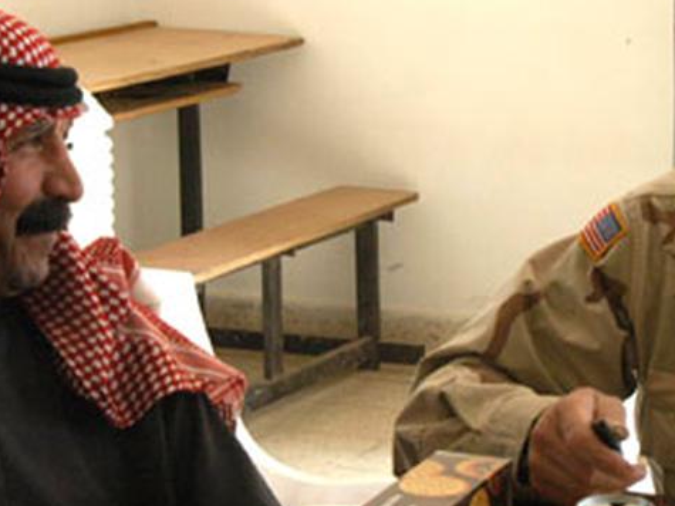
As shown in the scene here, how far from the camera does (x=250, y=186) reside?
238 inches

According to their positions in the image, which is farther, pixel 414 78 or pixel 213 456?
pixel 414 78

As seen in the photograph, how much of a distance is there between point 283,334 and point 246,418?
0.72 meters

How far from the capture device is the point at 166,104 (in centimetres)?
539

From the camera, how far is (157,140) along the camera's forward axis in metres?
6.08

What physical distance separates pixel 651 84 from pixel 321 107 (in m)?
1.03

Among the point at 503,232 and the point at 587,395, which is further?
the point at 503,232

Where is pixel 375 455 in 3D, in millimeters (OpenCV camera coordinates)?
(98, 519, 5031)

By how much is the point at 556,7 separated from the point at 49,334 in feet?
11.2

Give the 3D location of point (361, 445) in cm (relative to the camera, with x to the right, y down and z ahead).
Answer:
(6, 50, 512)

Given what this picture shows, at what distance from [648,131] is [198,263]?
133cm

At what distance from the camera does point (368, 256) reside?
5.77 meters

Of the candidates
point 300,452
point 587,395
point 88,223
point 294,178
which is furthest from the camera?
point 294,178

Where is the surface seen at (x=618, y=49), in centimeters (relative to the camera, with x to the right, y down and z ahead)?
(78, -56, 544)

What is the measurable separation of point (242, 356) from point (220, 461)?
3.65 m

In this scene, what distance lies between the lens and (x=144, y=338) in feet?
7.67

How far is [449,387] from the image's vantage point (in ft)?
7.50

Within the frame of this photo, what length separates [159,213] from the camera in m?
6.12

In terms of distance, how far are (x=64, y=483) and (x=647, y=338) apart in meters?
0.73

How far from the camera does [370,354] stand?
581 centimetres

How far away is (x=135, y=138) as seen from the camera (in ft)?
20.0

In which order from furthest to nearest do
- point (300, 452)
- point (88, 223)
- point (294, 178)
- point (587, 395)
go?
1. point (294, 178)
2. point (300, 452)
3. point (88, 223)
4. point (587, 395)
